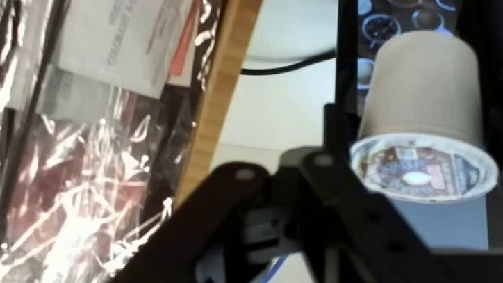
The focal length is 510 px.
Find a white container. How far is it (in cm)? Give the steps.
Location: (421, 160)
Edge pixels: (400, 35), (431, 202)
Size in pixels = sqrt((431 - 400)^2 + (202 - 35)^2) = 170 px
True size ≈ 5.8 cm
Distance from the camera = focal length * true size / size in pixels = 510 * 5.8 / 170 = 17.4 cm
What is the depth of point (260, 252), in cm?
11.7
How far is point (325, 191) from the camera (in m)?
0.110
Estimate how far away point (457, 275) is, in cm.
9.0
